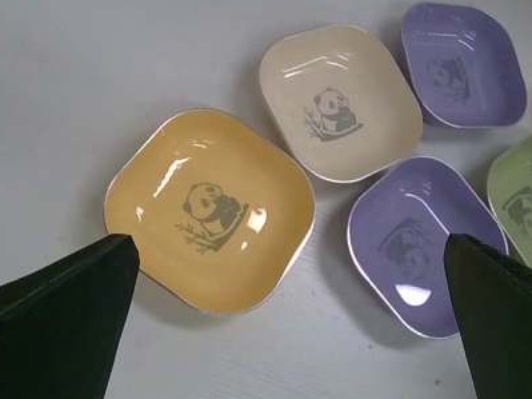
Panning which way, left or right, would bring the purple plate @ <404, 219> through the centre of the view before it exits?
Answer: right
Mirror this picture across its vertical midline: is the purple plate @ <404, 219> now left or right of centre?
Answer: left
